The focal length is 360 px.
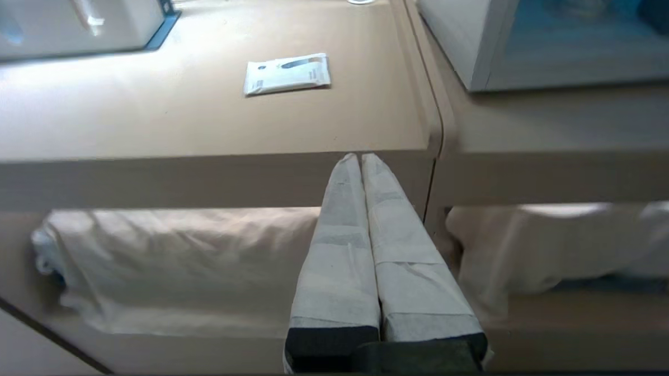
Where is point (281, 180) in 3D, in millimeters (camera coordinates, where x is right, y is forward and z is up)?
(-67, 450, 9)

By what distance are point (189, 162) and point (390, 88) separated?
0.923 ft

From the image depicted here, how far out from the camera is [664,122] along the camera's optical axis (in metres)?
0.425

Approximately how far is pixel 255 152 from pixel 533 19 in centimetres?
42.1

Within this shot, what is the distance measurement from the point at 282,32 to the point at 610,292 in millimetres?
879

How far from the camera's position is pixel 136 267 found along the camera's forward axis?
801 millimetres

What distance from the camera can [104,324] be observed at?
80.8cm

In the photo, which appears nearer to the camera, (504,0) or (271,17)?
(504,0)

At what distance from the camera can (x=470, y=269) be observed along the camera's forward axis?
2.619 feet

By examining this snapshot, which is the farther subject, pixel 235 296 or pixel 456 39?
pixel 235 296

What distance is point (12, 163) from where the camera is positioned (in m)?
0.438

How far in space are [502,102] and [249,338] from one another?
686 mm

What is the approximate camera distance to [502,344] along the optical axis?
82.5 centimetres

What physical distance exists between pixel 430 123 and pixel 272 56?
0.318m

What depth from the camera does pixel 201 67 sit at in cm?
58.2

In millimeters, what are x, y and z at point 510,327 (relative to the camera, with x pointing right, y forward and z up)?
(371, 770, -295)

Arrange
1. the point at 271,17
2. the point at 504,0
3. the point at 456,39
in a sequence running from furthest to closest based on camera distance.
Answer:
the point at 271,17, the point at 456,39, the point at 504,0

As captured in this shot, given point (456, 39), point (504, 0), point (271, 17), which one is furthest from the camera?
point (271, 17)

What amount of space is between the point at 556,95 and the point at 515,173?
133mm

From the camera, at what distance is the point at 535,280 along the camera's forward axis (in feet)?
2.504

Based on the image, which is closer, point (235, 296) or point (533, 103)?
point (533, 103)

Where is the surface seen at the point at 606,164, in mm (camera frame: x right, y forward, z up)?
(305, 412, 26)

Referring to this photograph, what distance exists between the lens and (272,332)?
2.593 feet
